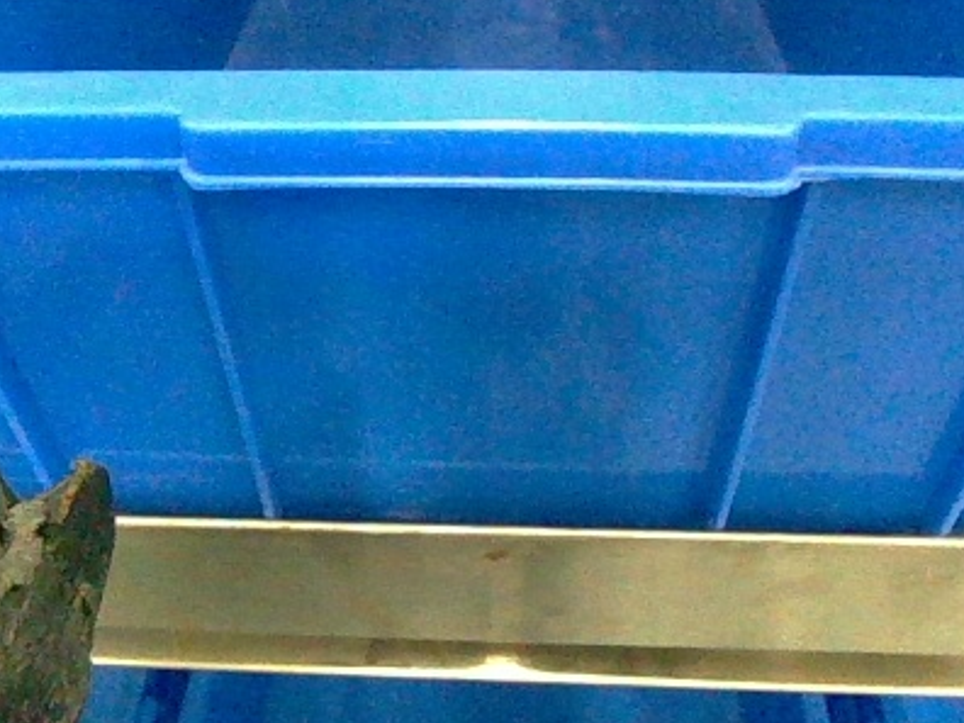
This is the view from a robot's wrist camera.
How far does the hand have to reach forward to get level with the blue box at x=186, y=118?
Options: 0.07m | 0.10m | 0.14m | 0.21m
0.10m

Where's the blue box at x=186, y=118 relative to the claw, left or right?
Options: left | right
left

